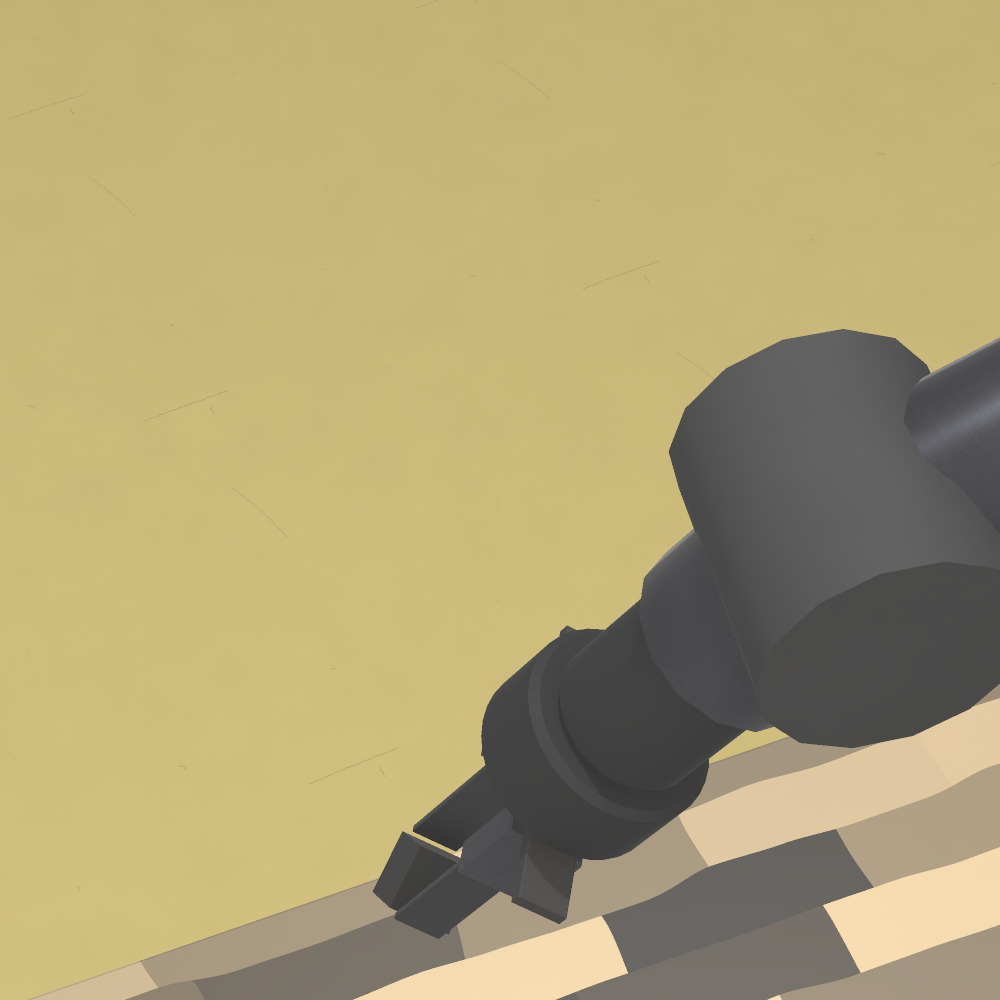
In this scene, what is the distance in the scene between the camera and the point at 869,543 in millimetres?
932

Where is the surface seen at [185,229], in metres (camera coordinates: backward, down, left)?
(-2.684, -0.237, 0.275)

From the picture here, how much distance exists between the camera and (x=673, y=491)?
8.166 feet

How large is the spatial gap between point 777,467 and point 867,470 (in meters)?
0.029

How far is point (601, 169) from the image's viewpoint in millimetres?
2731

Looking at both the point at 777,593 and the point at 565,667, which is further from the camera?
the point at 565,667

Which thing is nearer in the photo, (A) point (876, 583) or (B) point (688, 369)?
(A) point (876, 583)

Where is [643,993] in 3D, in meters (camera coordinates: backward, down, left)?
(-1.372, 0.221, -0.064)

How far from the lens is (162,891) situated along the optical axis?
2.245m

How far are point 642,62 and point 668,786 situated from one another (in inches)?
71.62

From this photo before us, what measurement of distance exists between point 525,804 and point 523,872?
0.024 metres

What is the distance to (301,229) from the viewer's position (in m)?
2.684

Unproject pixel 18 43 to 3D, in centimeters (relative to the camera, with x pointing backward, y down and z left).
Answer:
(-284.2, -42.3, 44.6)

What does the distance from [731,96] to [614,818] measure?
5.897 ft

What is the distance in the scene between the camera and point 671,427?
253.3 cm

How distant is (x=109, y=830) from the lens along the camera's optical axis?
2279mm

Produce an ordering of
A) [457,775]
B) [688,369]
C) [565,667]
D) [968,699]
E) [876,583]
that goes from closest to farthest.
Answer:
[876,583], [968,699], [565,667], [457,775], [688,369]

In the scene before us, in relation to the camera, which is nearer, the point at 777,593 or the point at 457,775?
the point at 777,593

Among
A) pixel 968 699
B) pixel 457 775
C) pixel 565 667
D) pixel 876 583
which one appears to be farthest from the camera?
pixel 457 775

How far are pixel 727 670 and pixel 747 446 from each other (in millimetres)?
78

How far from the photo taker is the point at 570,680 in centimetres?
106.9

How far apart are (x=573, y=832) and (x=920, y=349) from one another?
1.566 m

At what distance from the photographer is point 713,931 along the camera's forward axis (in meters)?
1.393
